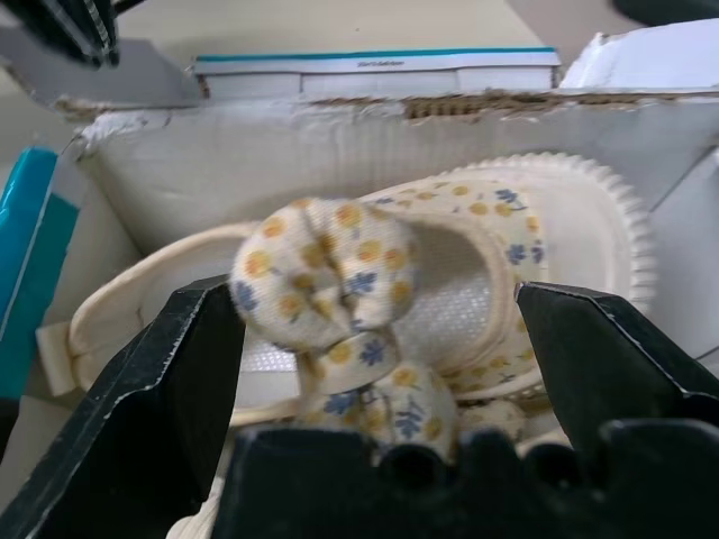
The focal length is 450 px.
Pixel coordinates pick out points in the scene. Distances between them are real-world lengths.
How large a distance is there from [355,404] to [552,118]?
107mm

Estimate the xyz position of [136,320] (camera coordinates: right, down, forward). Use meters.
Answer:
(-0.060, 0.014, 0.122)

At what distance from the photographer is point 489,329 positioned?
0.408 ft

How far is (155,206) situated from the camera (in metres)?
0.155

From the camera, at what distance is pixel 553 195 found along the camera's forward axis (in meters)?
0.128

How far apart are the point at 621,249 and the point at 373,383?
0.081 metres

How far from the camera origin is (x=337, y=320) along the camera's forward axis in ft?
0.283

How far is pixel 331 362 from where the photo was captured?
8.6cm

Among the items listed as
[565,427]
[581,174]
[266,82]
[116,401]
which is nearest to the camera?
[116,401]

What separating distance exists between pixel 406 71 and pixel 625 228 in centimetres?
21.6

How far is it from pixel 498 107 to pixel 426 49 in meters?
0.198

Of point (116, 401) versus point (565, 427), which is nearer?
point (116, 401)

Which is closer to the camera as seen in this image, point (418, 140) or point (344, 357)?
point (344, 357)

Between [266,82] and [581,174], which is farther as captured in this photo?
[266,82]

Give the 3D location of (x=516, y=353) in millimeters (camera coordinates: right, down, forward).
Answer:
(46, 24, 126)

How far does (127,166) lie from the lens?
0.140m

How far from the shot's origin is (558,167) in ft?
0.428

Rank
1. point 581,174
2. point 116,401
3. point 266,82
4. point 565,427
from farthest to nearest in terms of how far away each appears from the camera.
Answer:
1. point 266,82
2. point 581,174
3. point 565,427
4. point 116,401

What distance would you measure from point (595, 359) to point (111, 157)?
0.141 meters

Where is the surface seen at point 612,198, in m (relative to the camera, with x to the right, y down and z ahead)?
(0.071, -0.020, 0.122)

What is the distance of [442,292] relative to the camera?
12.9 cm

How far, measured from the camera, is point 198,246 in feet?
0.379

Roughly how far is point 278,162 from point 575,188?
0.090 metres
